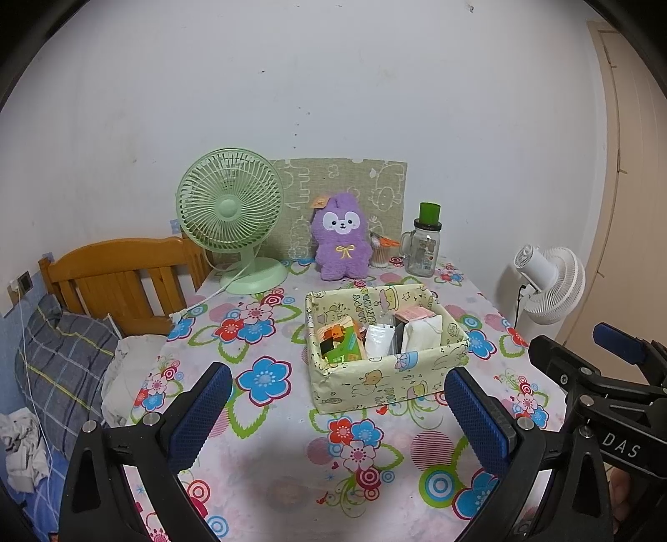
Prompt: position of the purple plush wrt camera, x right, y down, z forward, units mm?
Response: [6, -149, 597]

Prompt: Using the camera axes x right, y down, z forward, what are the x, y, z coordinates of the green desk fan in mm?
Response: [-191, -174, 410]

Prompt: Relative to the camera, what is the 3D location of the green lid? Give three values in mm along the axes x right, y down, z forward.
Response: [223, -192, 567]

